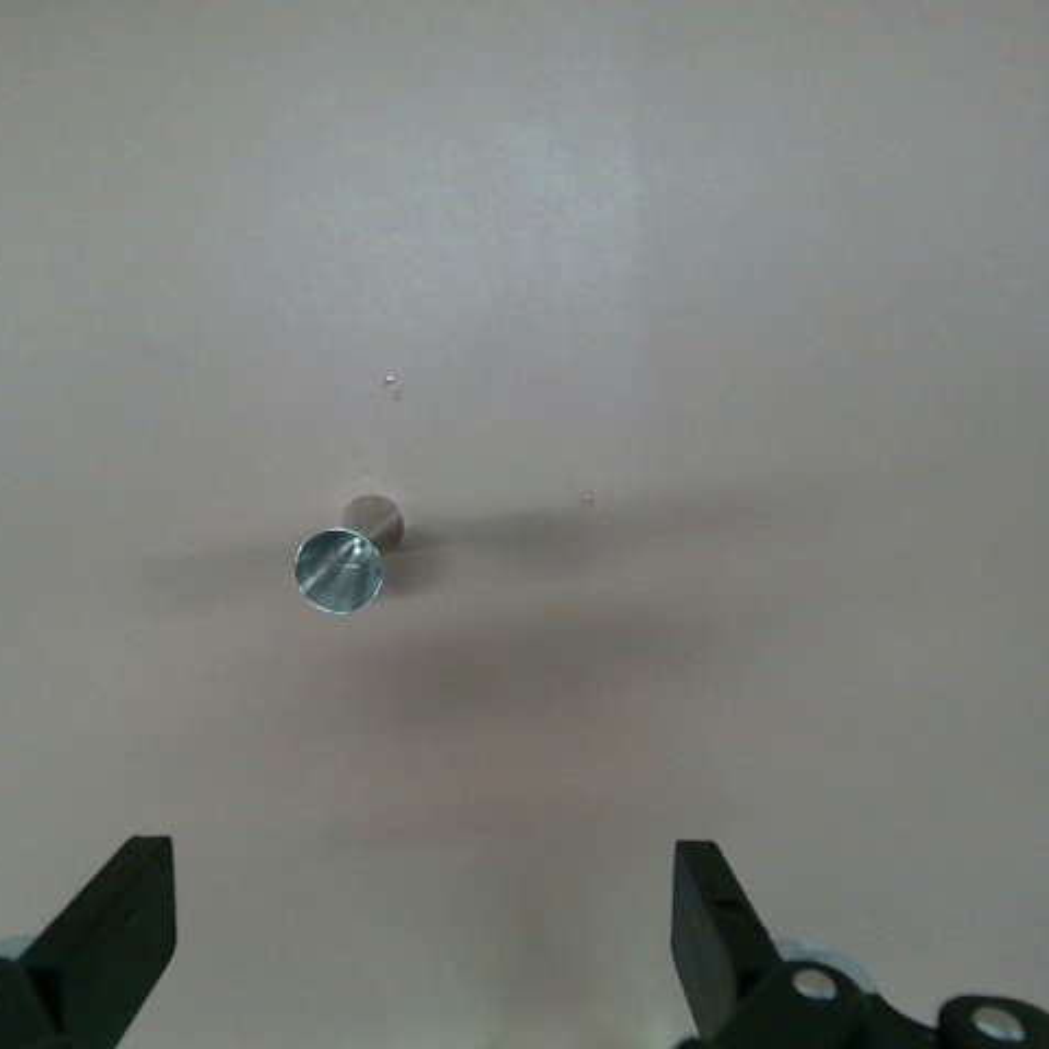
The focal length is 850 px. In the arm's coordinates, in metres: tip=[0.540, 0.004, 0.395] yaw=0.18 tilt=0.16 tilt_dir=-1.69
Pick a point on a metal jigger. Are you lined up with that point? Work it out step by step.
Metal jigger: pixel (339, 562)
Going straight down, the gripper lands at: (495, 477)
Gap right in the image ~ -0.082 m
Gap up in the image ~ -0.024 m
Image right, in the arm's axes = (cos(yaw), sin(yaw)) = (cos(0.18), sin(0.18)) = (0.984, 0.179)
Image up, in the arm's axes = (-sin(yaw), cos(yaw)) = (-0.179, 0.984)
Move = gap right * image right + gap up * image up = -0.082 * (0.984, 0.179) + (-0.024) * (-0.179, 0.984) = (-0.076, -0.038) m
Goal = tip + move = (0.540, 0.004) + (-0.076, -0.038) = (0.464, -0.034) m
Length of the move = sqrt((-0.076)**2 + (-0.038)**2) = 0.085 m
Lined up (within 0.02 m)? 0.085 >= 0.02, so no
